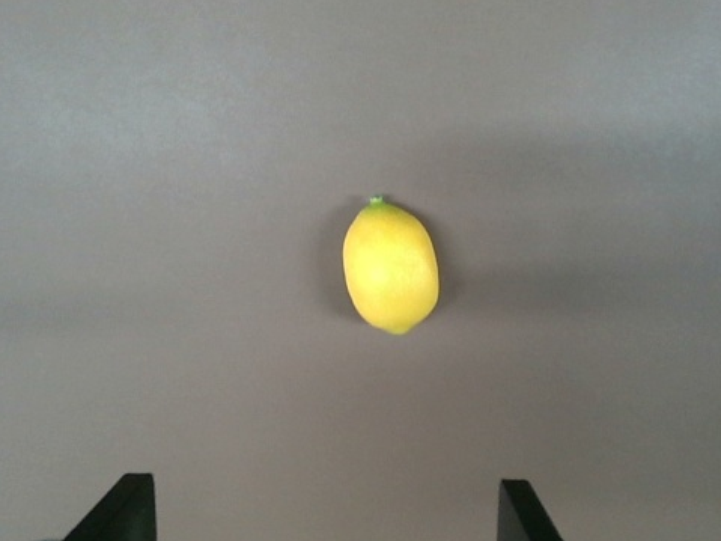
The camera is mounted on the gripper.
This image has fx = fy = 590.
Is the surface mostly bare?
Yes, most of the surface is empty.

Estimate the camera's range to the surface at (557, 508). [mm] Return JSON.
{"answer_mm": 478}

Which object has the greater depth, the lemon seen at (392, 265) or the surface at (243, 279)? Return JSON.
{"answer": "surface at (243, 279)"}

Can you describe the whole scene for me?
A single yellow lemon with a small green tip rests on a plain greyish surface, with soft shadows around it. Two dark gripper fingers poke in from the bottom edge of the view.

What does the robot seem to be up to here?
It seems to be getting ready to pick up the lemon.

Between the surface at (292, 529) and the lemon seen at (392, 265), what's the distance in mm? Return JSON.
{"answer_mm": 256}

